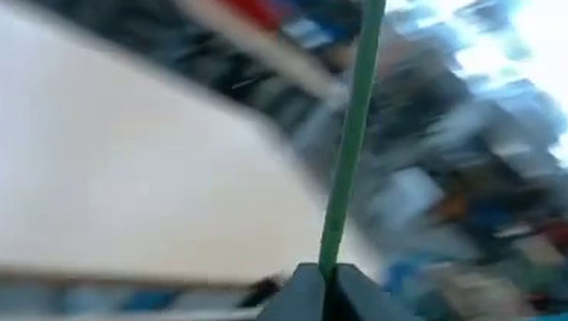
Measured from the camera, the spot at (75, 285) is 549 mm away.
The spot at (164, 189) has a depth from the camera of 809 mm.
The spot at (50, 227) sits 572 mm from the camera.
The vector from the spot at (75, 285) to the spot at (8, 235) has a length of 90 mm.
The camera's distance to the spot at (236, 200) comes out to 952 mm.
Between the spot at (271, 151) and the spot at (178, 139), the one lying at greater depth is the spot at (271, 151).
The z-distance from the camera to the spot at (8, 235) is 519 mm.
